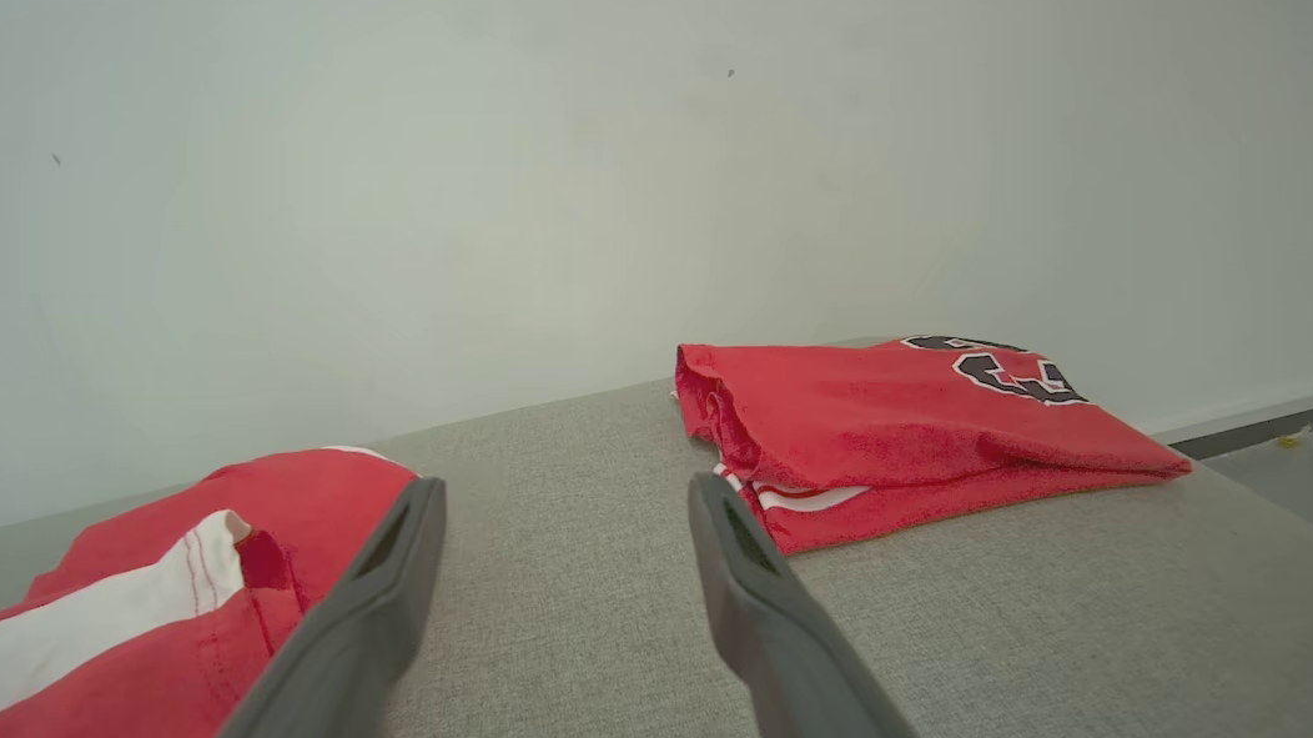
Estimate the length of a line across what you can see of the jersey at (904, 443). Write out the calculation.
Real span ~ 20.5 cm
Edge pixels: (719, 450), (1143, 435)
Span in pixels = sqrt((1143 - 719)**2 + (450 - 435)**2) = 424 px
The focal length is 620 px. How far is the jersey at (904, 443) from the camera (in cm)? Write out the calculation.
Depth = focal length * real span / span in pixels = 620 * 20.5 / 424 = 30.0 cm
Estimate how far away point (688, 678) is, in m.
0.219
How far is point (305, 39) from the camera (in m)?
0.477
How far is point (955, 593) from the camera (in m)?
0.233
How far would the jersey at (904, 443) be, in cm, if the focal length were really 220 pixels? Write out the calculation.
Depth = focal length * real span / span in pixels = 220 * 20.5 / 424 = 10.6 cm
